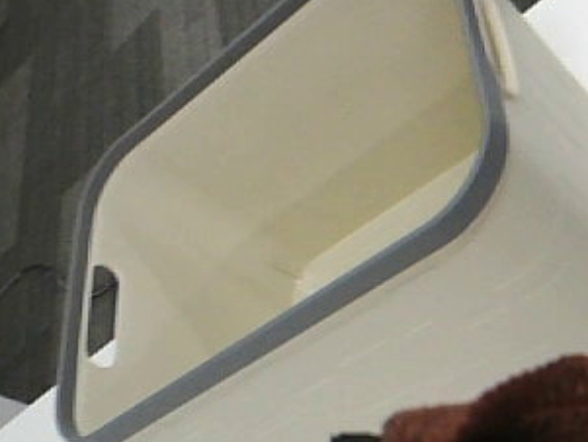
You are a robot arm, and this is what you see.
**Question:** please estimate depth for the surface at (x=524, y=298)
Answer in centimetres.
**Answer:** about 52.5 cm

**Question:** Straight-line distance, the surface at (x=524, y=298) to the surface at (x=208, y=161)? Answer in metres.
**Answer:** about 0.314 m

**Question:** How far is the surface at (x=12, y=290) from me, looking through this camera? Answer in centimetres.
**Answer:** about 310.0 cm

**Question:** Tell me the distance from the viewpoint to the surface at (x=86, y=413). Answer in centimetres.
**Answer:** about 63.8 cm

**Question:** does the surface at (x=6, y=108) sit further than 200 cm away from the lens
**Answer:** yes

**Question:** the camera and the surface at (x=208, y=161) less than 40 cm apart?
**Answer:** no

